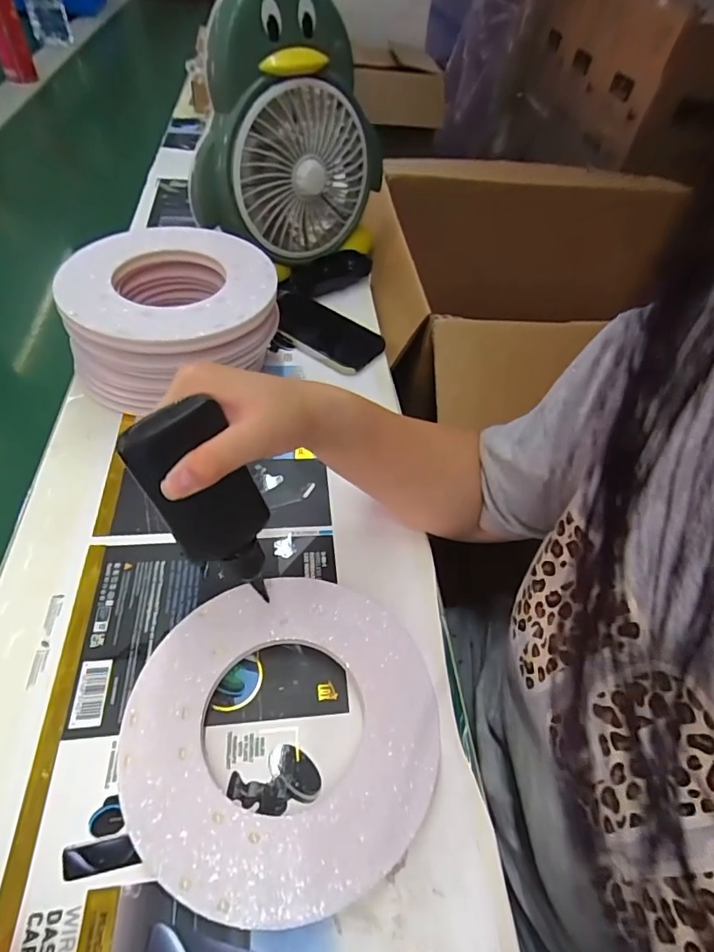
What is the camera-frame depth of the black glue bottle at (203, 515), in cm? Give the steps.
Opposite edges: (146, 416), (268, 600)
Actual size across the line of sight ≈ 12.7 cm
Size in the image = √((268 − 146)² + (600 − 416)²) = 221 px
Focal length ≈ 500 px
Distance = focal length × actual size ÷ size in the image = 500 × 12.7 ÷ 221 = 28.7 cm
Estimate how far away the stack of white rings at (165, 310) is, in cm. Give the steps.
Opposite edges: (57, 310), (279, 310)
Actual size across the line of sight ≈ 22.6 cm
Size in the image = 279 − 57 = 222 px
Distance = focal length × actual size ÷ size in the image = 500 × 22.6 ÷ 222 = 50.9 cm
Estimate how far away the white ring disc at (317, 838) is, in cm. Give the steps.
Opposite edges: (277, 578), (277, 929)
Actual size across the line of sight ≈ 22.7 cm
Size in the image = 929 − 578 = 351 px
Distance = focal length × actual size ÷ size in the image = 500 × 22.7 ÷ 351 = 32.3 cm
